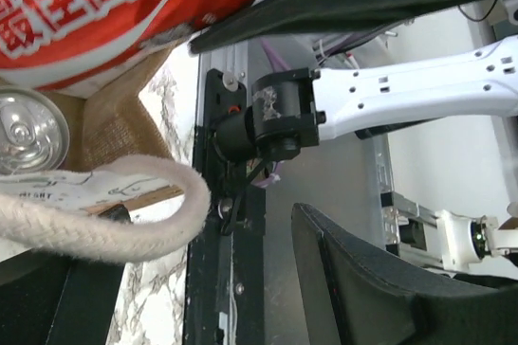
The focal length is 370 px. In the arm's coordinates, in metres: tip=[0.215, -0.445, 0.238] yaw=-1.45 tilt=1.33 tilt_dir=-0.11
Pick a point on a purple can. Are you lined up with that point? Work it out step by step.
Purple can: pixel (2, 131)
Going straight down, the gripper lands at: (29, 259)
Offset right in the image ≈ -0.059 m
Offset up in the image ≈ 0.053 m
Image right, in the arm's axes = (cos(yaw), sin(yaw)) = (cos(-1.45), sin(-1.45)) = (0.121, -0.993)
Image up, in the arm's axes = (-sin(yaw), cos(yaw)) = (0.993, 0.121)
Move = offset right × image right + offset up × image up = -0.059 × (0.121, -0.993) + 0.053 × (0.993, 0.121) = (0.045, 0.065) m
Target = tip + move = (0.215, -0.445) + (0.045, 0.065) = (0.260, -0.380) m
Length of the move = √(0.045² + 0.065²) = 0.079 m
Lined up (within 0.02 m)? 0.079 ≥ 0.02, so no
